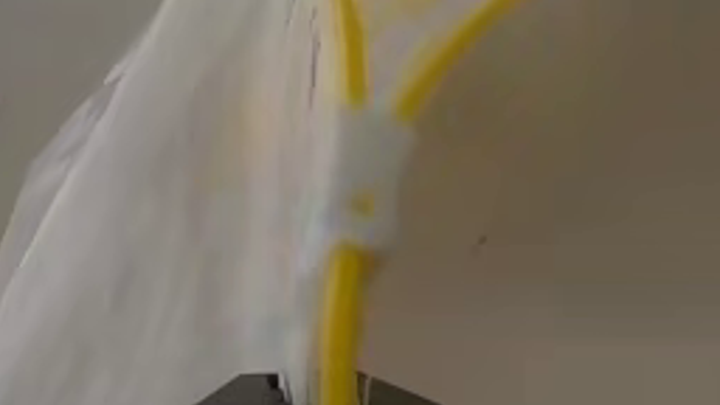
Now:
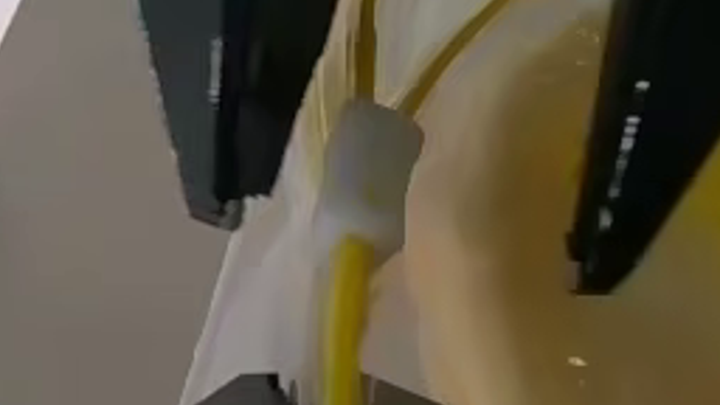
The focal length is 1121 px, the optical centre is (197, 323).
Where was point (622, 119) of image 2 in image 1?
moved
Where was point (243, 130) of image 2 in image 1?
moved
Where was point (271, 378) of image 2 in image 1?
on the gripper
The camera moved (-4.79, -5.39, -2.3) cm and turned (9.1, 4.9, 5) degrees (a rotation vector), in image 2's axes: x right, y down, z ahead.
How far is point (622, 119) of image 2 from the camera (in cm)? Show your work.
Same point in image 1: it moved, so can't triangulate
Depth ≈ 7.9 cm
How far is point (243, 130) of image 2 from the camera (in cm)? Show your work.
Same point in image 1: it moved, so can't triangulate
Depth ≈ 8.1 cm
